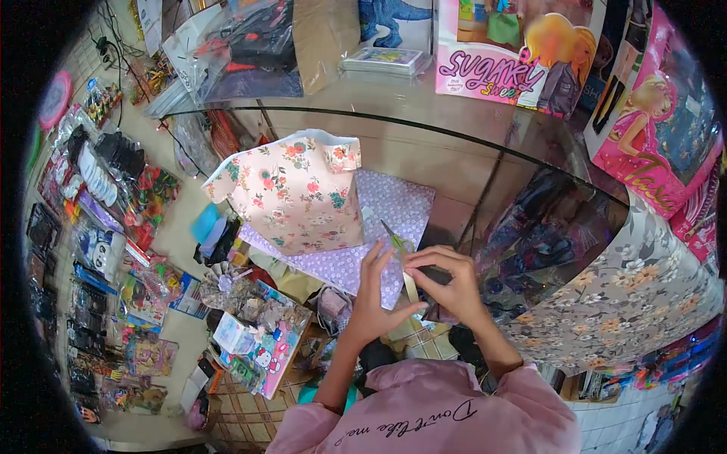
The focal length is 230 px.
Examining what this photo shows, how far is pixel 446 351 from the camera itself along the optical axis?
125.0 centimetres

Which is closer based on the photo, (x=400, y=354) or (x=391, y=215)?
(x=391, y=215)

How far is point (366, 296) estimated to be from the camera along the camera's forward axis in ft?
1.038

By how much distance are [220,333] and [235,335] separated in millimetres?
88

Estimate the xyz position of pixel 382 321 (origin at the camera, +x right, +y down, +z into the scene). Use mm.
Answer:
(5, 137, 313)

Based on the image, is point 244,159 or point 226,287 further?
point 226,287

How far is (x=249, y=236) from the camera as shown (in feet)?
2.011

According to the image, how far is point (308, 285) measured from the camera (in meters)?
1.132

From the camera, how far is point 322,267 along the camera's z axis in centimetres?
54.6

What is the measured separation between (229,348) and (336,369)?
0.779m

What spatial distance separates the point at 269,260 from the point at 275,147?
0.871 m

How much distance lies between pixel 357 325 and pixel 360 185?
409 millimetres

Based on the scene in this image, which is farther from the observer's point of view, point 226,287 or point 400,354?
point 400,354

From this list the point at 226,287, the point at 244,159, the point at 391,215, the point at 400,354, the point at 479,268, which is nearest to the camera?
the point at 244,159

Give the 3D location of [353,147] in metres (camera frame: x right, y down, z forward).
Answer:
(-0.034, -0.101, 0.294)

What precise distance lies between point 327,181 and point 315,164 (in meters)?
0.034

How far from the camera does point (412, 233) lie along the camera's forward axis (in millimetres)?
558

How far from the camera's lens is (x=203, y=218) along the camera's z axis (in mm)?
1092

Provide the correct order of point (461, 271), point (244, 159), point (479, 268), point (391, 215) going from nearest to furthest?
point (461, 271)
point (244, 159)
point (391, 215)
point (479, 268)

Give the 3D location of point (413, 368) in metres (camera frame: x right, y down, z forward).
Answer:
(0.077, 0.317, 0.440)

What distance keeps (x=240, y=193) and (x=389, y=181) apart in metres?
0.393

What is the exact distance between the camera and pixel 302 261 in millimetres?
560

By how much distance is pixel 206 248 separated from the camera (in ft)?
3.449
